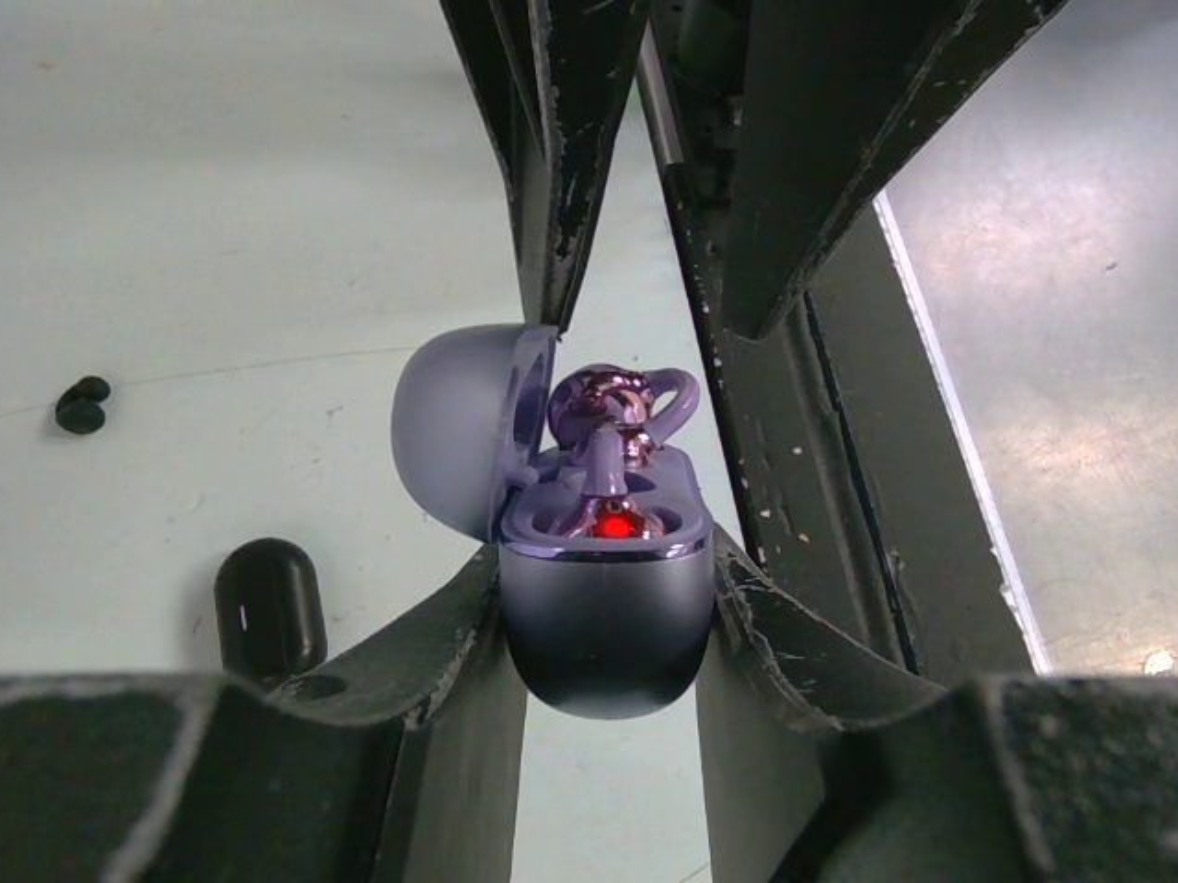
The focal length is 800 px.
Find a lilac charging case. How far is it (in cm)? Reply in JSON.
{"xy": [606, 635], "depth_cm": 9.3}
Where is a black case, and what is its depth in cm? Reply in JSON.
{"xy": [271, 606], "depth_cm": 31.7}
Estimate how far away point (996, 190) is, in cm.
48.8
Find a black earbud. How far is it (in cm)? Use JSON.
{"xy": [81, 405], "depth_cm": 34.8}
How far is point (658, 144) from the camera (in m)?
0.47
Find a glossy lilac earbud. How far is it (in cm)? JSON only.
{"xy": [613, 403], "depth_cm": 11.8}
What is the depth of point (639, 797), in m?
0.33
